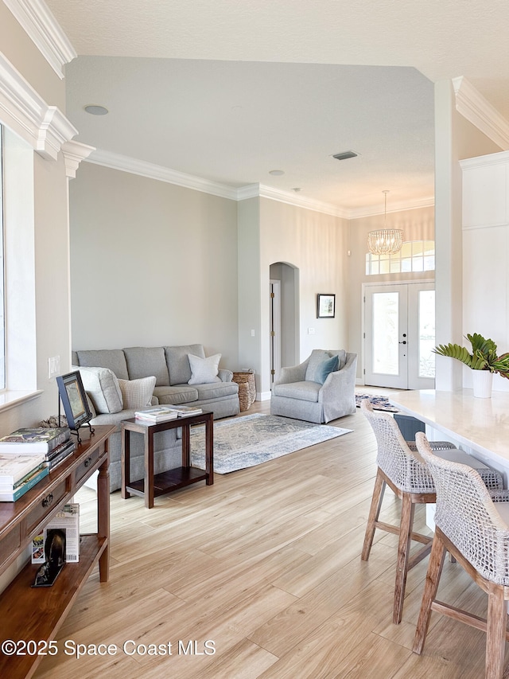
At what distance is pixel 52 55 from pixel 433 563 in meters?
3.13

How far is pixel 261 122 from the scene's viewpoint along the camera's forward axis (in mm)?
4766

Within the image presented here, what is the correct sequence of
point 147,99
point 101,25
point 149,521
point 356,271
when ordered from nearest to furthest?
point 101,25, point 149,521, point 147,99, point 356,271

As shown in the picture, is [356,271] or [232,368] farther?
[356,271]

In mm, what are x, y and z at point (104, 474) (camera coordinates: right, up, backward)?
(-768, -688, -2391)

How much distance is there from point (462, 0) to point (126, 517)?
3595 millimetres

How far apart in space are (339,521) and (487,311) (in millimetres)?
1755

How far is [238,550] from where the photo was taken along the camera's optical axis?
273 cm

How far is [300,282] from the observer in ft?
26.2

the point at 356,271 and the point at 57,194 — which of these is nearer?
the point at 57,194

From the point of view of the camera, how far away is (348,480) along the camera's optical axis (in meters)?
3.88

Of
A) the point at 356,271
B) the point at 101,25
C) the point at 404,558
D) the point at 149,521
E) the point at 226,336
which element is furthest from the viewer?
the point at 356,271

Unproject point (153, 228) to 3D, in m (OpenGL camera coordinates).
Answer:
(-1.37, 1.50, -6.35)

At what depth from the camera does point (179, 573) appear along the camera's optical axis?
2.48m

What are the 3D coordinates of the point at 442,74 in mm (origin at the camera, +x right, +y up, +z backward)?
(1258, 1771, -3121)

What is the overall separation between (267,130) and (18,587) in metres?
4.62

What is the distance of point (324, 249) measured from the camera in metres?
8.50

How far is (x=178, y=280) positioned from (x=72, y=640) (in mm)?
5191

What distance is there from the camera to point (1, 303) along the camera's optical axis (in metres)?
2.26

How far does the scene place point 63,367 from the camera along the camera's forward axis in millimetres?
2742

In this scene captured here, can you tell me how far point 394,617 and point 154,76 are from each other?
4057 mm

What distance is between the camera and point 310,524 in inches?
121

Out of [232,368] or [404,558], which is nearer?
[404,558]
